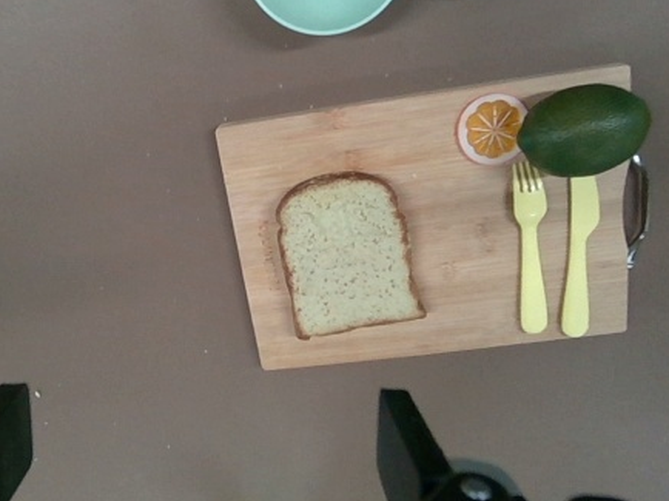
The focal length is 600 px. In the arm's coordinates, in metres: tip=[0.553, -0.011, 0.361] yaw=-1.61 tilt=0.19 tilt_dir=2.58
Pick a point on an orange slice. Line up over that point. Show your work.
Orange slice: at (489, 122)
Spot straight below the gripper: (271, 140)
Error right in the image ≈ 0.173 m
Error up in the image ≈ 0.018 m
Image right, in the arm's axes = (cos(yaw), sin(yaw)) = (cos(-1.61), sin(-1.61)) = (-0.039, -0.999)
Image up, in the arm's axes = (-sin(yaw), cos(yaw)) = (0.999, -0.039)
Move = error right · image right + error up · image up = 0.173 · (-0.039, -0.999) + 0.018 · (0.999, -0.039) = (0.011, -0.174) m
New position = tip + move = (0.553, -0.011) + (0.011, -0.174) = (0.564, -0.185) m
Distance to move = √(0.011² + (-0.174)²) = 0.174 m
Lined up before the move (within 0.02 m)? 0.174 ≥ 0.02, so no
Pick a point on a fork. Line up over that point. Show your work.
Fork: at (527, 184)
Spot straight below the gripper: (271, 140)
Error right in the image ≈ 0.208 m
Error up in the image ≈ -0.032 m
Image right, in the arm's axes = (cos(yaw), sin(yaw)) = (cos(-1.61), sin(-1.61)) = (-0.039, -0.999)
Image up, in the arm's axes = (-sin(yaw), cos(yaw)) = (0.999, -0.039)
Move = error right · image right + error up · image up = 0.208 · (-0.039, -0.999) + (-0.032) · (0.999, -0.039) = (-0.040, -0.207) m
New position = tip + move = (0.553, -0.011) + (-0.040, -0.207) = (0.513, -0.218) m
Distance to move = √((-0.040)² + (-0.207)²) = 0.211 m
Lined up before the move (within 0.02 m)? 0.211 ≥ 0.02, so no
